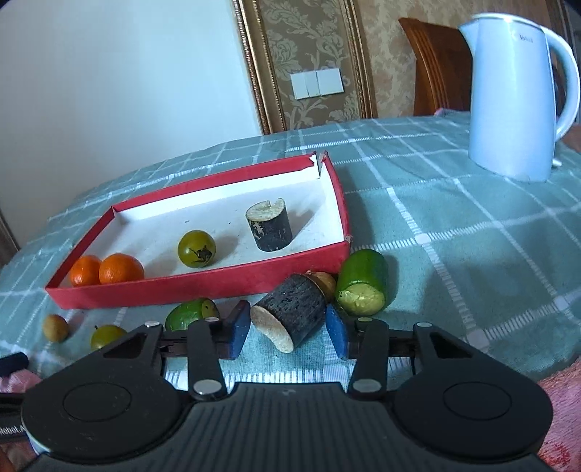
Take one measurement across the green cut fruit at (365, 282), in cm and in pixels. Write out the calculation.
Actual span ≈ 3.0 cm
Edges: (337, 282), (387, 282)
Apparent span = 387 - 337 = 50 px
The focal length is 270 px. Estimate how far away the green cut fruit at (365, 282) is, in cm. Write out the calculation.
Depth = focal length × actual span / apparent span = 270 × 3.0 / 50 = 16.2 cm
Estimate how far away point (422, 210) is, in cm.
24.6
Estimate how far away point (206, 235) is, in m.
0.23
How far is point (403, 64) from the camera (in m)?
0.84
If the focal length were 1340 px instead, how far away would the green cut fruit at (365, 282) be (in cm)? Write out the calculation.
Depth = focal length × actual span / apparent span = 1340 × 3.0 / 50 = 80.4 cm
